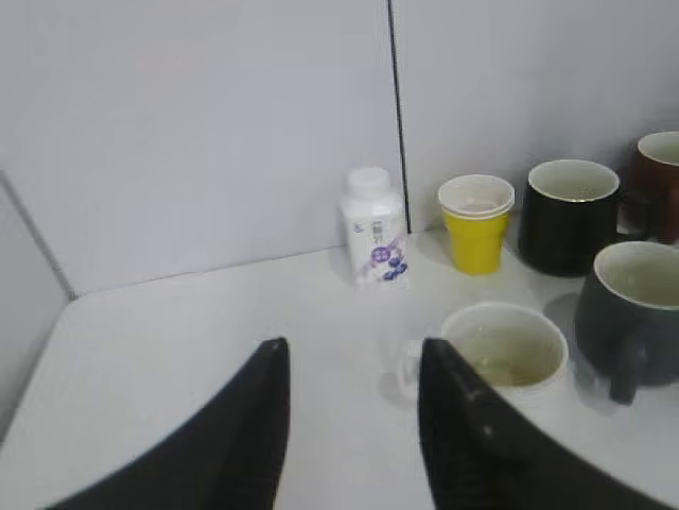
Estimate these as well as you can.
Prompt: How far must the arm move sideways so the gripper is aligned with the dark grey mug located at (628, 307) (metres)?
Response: 0.200 metres to the right, approximately.

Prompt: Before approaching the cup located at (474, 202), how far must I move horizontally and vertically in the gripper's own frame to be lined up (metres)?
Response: You'd move 0.132 metres to the right and 0.082 metres down.

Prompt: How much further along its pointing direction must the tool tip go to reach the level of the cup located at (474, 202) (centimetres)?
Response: 41.1 centimetres more.

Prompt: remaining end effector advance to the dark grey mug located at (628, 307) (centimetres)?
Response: I'd say 23.3 centimetres.

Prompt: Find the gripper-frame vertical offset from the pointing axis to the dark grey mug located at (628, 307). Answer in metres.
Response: It's 0.105 metres down.

